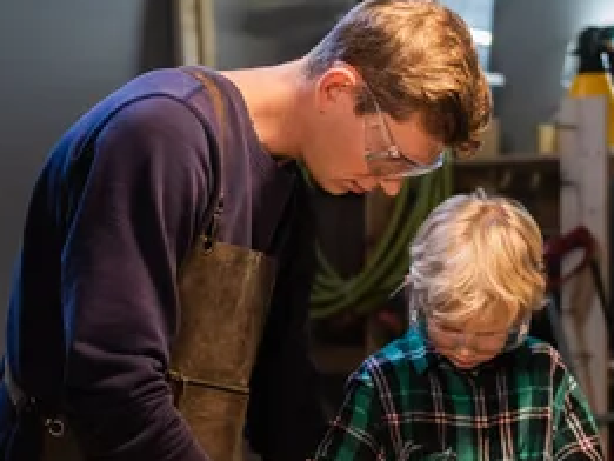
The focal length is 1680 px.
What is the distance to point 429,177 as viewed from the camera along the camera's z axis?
5118 mm

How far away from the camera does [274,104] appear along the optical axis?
259 cm

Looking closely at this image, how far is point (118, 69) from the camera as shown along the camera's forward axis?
199 inches

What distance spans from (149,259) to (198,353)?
28 cm

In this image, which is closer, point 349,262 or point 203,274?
point 203,274

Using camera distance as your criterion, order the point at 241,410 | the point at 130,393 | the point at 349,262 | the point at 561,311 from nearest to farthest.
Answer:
the point at 130,393
the point at 241,410
the point at 561,311
the point at 349,262

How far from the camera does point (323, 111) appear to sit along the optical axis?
2526 millimetres

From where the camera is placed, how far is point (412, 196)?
5.15 m

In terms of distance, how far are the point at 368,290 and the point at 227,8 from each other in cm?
102

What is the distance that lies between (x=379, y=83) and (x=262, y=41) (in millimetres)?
3018

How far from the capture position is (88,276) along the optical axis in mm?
2246

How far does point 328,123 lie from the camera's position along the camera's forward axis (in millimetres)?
2523

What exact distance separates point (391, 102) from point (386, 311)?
110 inches

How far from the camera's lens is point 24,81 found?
485 cm

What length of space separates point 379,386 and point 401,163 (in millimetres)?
554

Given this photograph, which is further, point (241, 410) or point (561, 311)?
point (561, 311)

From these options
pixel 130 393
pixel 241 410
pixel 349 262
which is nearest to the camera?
pixel 130 393

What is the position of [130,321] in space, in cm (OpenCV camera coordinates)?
(-24, 12, 224)

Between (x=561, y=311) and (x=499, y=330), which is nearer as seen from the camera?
(x=499, y=330)

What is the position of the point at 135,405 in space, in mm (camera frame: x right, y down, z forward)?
(-229, 234, 2226)

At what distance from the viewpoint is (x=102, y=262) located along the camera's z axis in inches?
88.5

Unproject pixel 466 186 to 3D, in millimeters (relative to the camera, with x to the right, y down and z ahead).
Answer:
(506, -137, 5322)

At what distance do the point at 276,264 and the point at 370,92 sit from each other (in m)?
0.38
